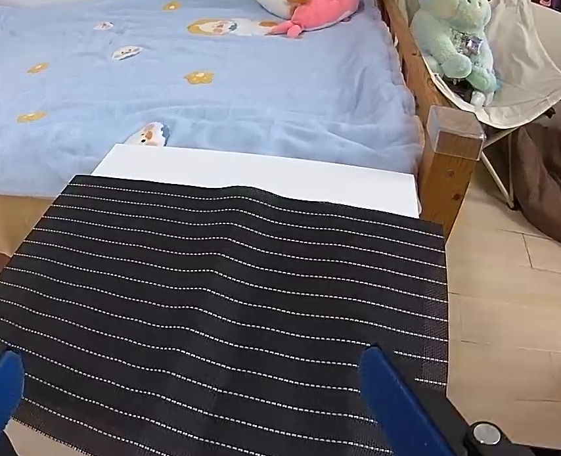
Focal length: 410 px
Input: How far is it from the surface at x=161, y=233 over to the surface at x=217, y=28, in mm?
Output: ~912 millimetres
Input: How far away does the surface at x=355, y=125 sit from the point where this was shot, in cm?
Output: The surface at x=355, y=125 sits about 60 centimetres away.
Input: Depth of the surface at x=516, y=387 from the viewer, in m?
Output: Estimated at 0.76 metres.
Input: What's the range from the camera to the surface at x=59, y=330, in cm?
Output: Its depth is about 30 centimetres.
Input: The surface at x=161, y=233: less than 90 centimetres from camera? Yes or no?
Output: yes
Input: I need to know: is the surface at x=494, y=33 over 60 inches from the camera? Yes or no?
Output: no
